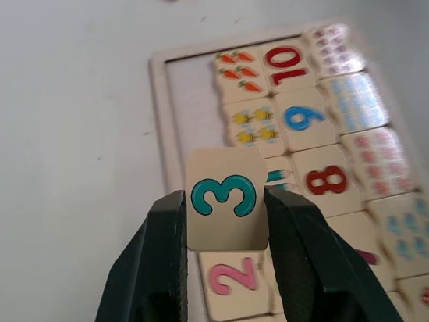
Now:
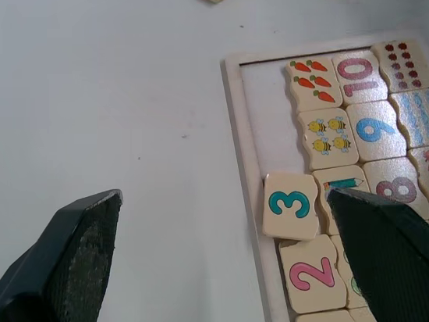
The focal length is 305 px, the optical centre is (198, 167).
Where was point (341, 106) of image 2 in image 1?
[267, 96]
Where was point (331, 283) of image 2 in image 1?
[254, 286]
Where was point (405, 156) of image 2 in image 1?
[336, 143]
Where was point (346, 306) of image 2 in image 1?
[271, 312]
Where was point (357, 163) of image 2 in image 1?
[284, 154]
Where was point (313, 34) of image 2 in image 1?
[242, 27]
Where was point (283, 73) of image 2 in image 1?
[210, 67]
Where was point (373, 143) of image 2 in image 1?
[301, 132]
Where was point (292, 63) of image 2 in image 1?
[217, 56]
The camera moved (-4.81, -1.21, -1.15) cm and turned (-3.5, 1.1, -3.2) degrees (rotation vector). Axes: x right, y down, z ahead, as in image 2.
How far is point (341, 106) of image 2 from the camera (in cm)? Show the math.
Match in image 1: (267, 96)
Lens distortion: small
Without the rotation = (267, 96) rotated by (3.5, -1.1, 3.2) degrees = (266, 80)
Disparity in x = 266 - 341 = -75 px
Pixels from centre = 266 - 198 = 68 px
Depth = (focal length × move right - pixels from centre × move ahead) / disparity = (305 × (-4.81) - 68 × (-1.15)) / (-75) = (-1467.05 - (-78.2)) / (-75) = -1388.85 / (-75) = 18.5 cm
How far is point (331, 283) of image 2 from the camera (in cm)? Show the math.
Match in image 1: (254, 286)
Lens distortion: small
Without the rotation = (254, 286) rotated by (3.5, -1.1, 3.2) degrees = (241, 267)
Disparity in x = 241 - 331 = -90 px
Pixels from centre = 241 - 198 = 43 px
Depth = (focal length × move right - pixels from centre × move ahead) / disparity = (305 × (-4.81) - 43 × (-1.15)) / (-90) = (-1467.05 - (-49.45)) / (-90) = -1417.6 / (-90) = 15.8 cm
